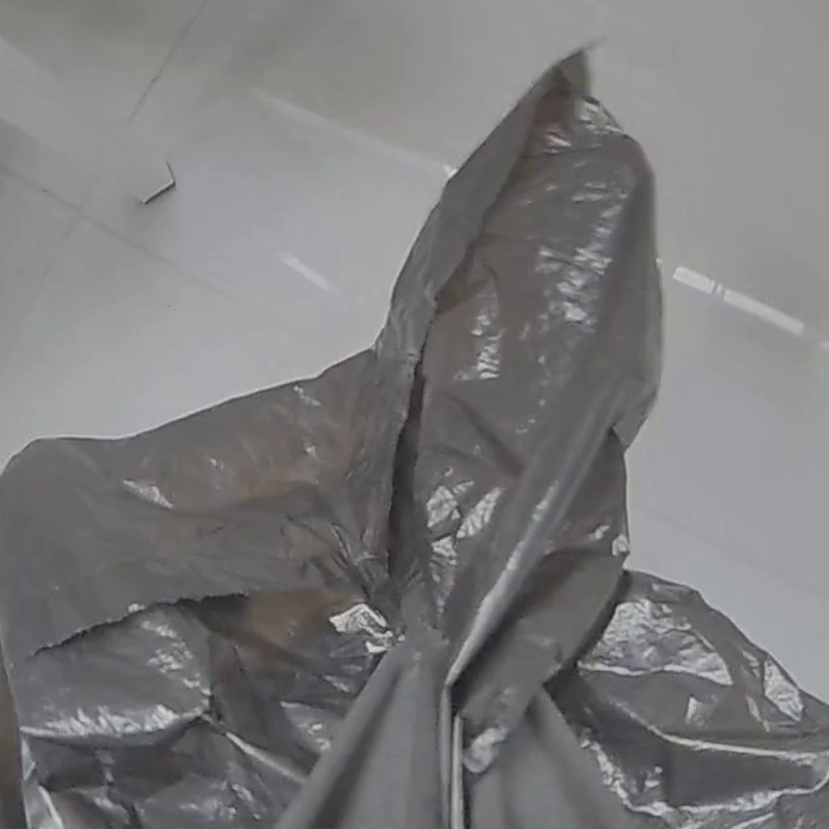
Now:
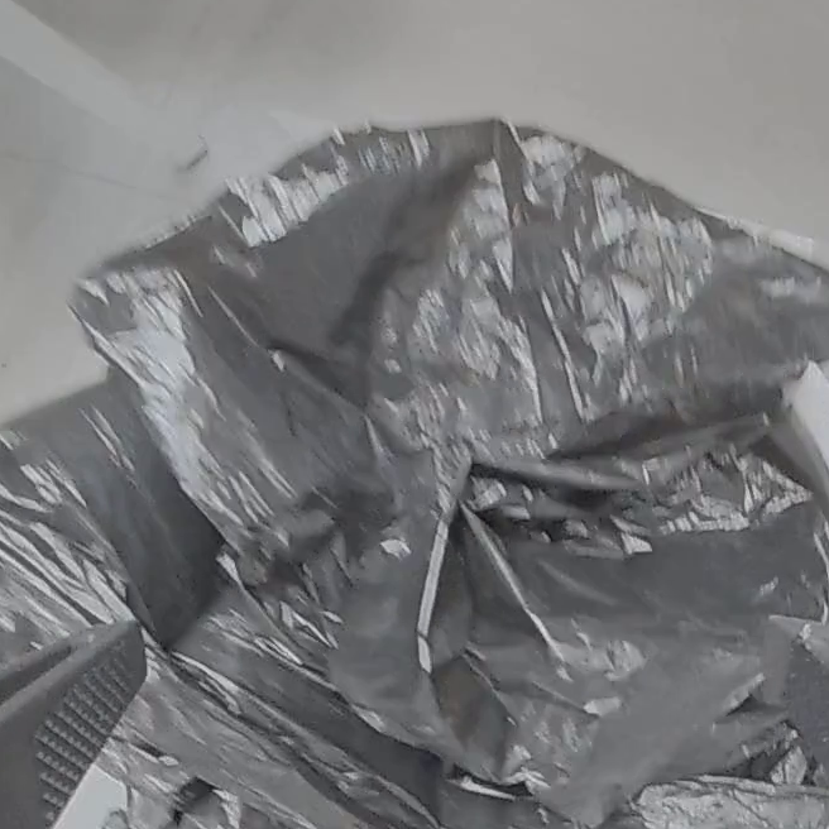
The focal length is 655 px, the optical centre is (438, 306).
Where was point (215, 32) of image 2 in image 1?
[209, 34]
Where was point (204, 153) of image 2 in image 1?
[170, 188]
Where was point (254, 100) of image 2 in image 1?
[243, 132]
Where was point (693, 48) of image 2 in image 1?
[798, 170]
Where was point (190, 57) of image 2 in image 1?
[174, 61]
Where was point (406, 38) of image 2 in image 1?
[443, 88]
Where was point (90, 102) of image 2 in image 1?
[27, 120]
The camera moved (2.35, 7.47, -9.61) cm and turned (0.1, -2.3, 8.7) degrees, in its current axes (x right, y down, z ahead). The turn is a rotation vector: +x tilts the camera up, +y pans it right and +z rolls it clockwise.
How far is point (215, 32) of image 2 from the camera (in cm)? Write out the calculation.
In image 1: (209, 34)
Lens distortion: too large to triangulate
Depth by eye ≈ 54.2 cm
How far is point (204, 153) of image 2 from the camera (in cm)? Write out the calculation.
In image 1: (170, 188)
Lens distortion: too large to triangulate
Depth by eye ≈ 51.8 cm
